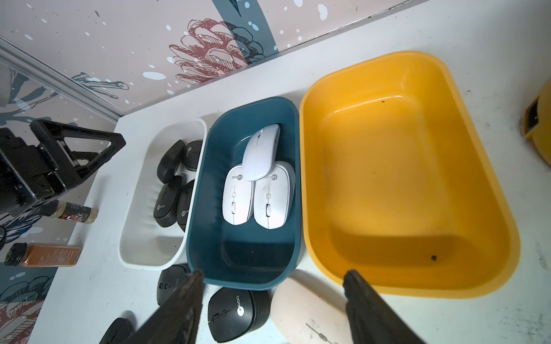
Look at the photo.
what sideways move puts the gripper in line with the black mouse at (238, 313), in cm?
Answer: left 4.6 cm
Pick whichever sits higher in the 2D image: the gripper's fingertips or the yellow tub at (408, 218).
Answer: the yellow tub at (408, 218)
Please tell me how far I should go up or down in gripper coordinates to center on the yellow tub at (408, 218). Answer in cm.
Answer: down 6.1 cm
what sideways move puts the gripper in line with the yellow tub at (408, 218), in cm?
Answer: right 15.7 cm
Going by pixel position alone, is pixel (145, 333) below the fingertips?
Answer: yes
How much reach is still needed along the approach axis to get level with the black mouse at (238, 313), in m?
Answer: ~0.078 m
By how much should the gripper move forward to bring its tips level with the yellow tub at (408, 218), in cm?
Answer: ~11.8 cm
